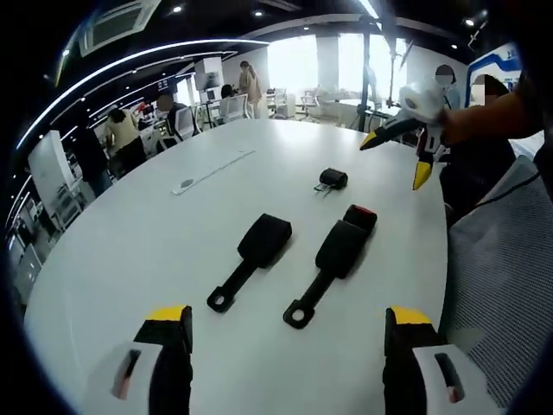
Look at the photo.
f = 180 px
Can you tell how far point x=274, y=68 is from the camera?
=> 369.2 cm.
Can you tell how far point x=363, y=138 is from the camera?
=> 59.5 cm.
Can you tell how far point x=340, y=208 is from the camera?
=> 30.3 cm.
